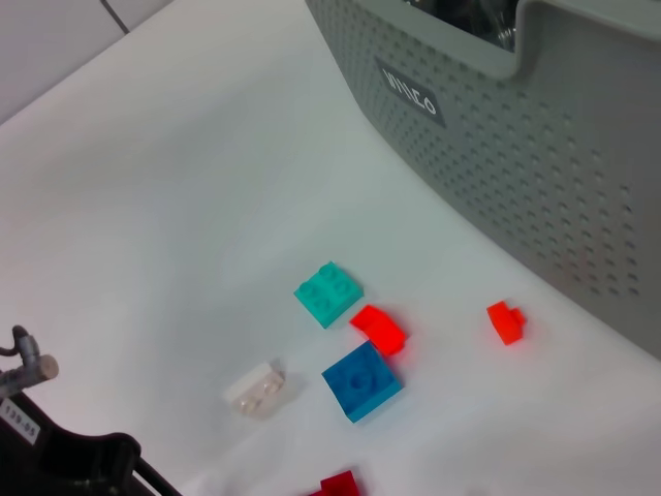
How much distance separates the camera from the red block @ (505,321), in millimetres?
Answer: 313
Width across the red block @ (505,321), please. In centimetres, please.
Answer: 1.6
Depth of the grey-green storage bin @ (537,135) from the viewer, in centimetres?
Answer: 22.3
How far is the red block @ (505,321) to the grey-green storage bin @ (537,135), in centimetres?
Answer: 11.9
